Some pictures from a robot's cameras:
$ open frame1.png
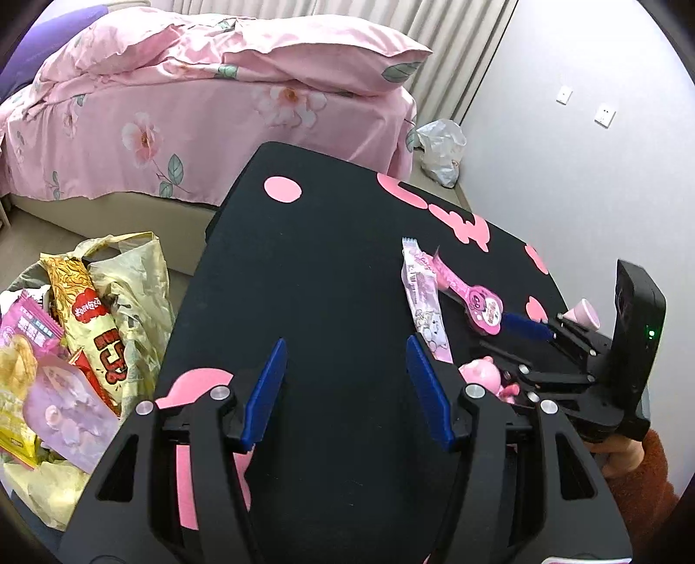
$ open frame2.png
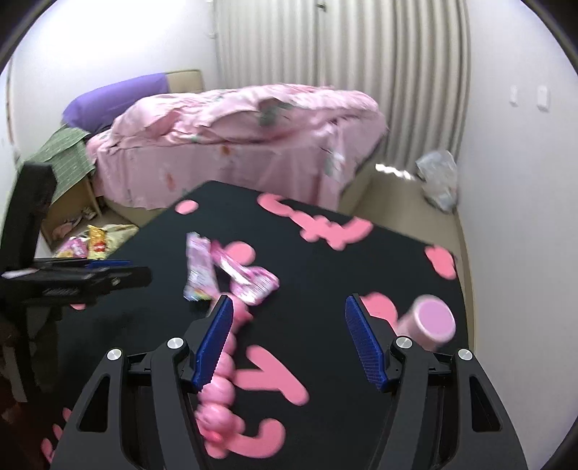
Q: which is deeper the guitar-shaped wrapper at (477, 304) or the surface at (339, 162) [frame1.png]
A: The surface at (339, 162)
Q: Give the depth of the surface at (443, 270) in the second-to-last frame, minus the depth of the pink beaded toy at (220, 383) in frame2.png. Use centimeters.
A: 10.1 cm
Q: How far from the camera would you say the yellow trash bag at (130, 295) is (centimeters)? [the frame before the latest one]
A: About 14.8 cm
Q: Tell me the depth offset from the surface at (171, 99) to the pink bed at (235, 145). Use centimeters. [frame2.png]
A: About -12.1 cm
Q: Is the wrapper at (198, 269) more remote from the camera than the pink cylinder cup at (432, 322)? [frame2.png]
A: Yep
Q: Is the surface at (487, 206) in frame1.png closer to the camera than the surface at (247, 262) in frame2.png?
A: Nope
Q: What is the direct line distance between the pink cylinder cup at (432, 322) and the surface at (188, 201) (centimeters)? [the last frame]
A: About 43.3 cm
